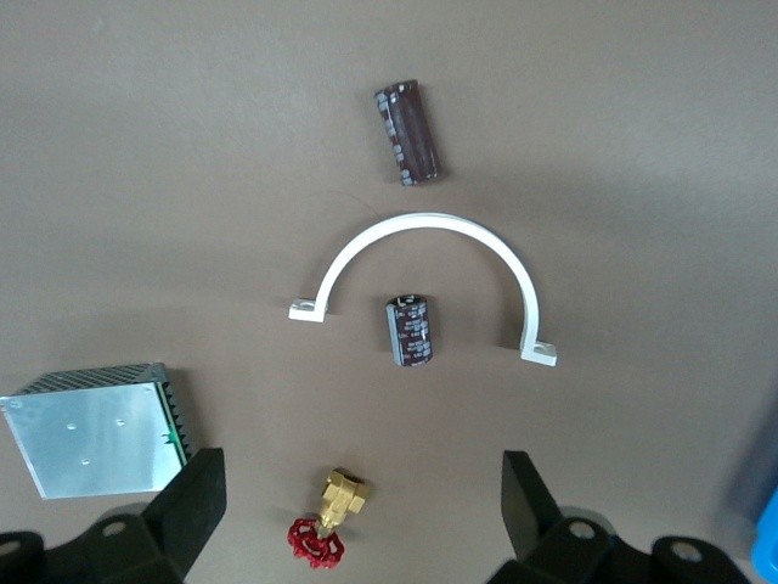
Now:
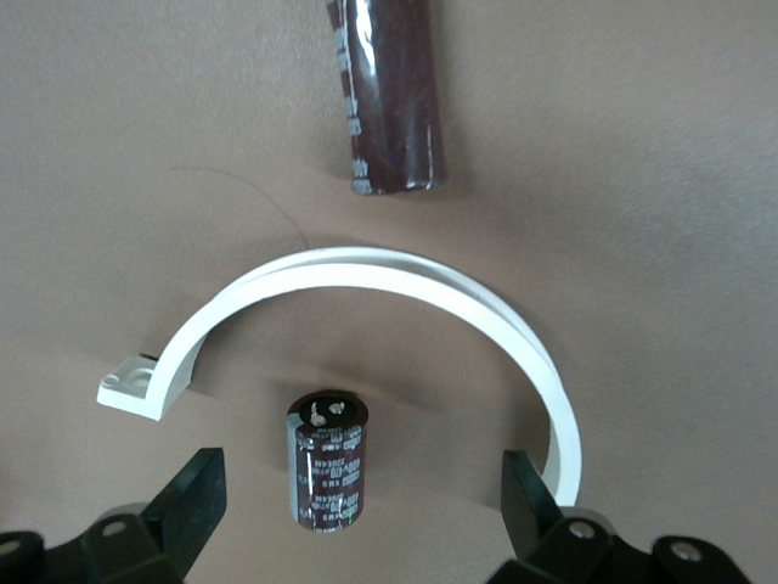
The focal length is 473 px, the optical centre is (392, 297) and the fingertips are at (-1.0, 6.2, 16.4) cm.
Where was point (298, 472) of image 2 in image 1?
[397, 332]
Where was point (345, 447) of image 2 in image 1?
[419, 312]
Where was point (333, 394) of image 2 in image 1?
[406, 295]
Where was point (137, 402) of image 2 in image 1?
[311, 314]
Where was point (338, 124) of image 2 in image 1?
[388, 158]
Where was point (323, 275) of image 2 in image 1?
[394, 226]
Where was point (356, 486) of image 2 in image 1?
[428, 337]
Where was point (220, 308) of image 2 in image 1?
[344, 257]
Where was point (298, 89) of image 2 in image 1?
[368, 146]
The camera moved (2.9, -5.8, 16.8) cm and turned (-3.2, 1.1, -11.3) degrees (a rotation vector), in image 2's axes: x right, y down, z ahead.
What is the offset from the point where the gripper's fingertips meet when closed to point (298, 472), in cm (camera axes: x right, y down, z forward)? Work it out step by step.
Same point in image 1: (397, 332)
Lens distortion: small
With the camera's turn undone = (397, 332) rotated by (3.2, -1.1, 11.3) degrees = (384, 305)
Parallax in y = 305 - 472 = -167 px
Pixels from centre = 305 - 297 = 8 px
Depth = (focal length * move down - pixels from centre * move ahead) / parallax = (473 * (-5.8) - 8 * 16.8) / (-167) = (-2743.4 - 134.4) / (-167) = -2877.8 / (-167) = 17.2 cm
Right of the camera = (x - centre x) * depth / focal length = (298 - 392) * 17.2 / 473 = -3.4 cm
Down from the camera = (y - centre y) * depth / focal length = (472 - 297) * 17.2 / 473 = 6.4 cm
Offset = (right, down, depth) - fingertips = (-3.4, 6.4, 17.2) - (-1.0, 6.2, 16.4) = (-2.4, 0.2, 0.8) cm
Between the fingers? maybe
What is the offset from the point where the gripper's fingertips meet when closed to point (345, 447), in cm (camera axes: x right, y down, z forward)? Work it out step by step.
Same point in image 1: (419, 312)
Lens distortion: small
With the camera's turn undone = (419, 312) rotated by (3.2, -1.1, 11.3) degrees = (409, 290)
Parallax in y = 290 - 447 = -157 px
Pixels from centre = 290 - 297 = -7 px
Depth = (focal length * move down - pixels from centre * move ahead) / parallax = (473 * (-5.8) - (-7) * 16.8) / (-157) = (-2743.4 - (-117.6)) / (-157) = -2625.8 / (-157) = 16.7 cm
Right of the camera = (x - centre x) * depth / focal length = (345 - 392) * 16.7 / 473 = -1.7 cm
Down from the camera = (y - centre y) * depth / focal length = (447 - 297) * 16.7 / 473 = 5.3 cm
Offset = (right, down, depth) - fingertips = (-1.7, 5.3, 16.7) - (-1.0, 6.2, 16.4) = (-0.7, -0.9, 0.3) cm
Between the fingers? yes
